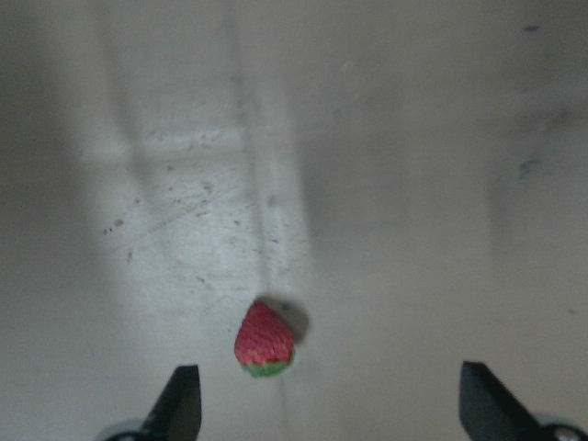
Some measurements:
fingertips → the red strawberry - 5.7 cm
